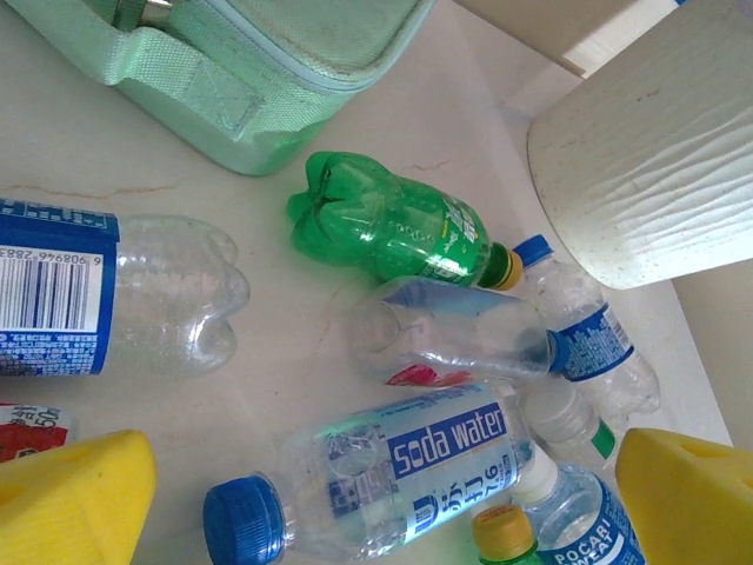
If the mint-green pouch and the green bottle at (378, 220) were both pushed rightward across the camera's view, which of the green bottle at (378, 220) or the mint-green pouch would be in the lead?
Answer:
the green bottle
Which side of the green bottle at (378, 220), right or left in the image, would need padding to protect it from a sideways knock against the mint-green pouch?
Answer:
left
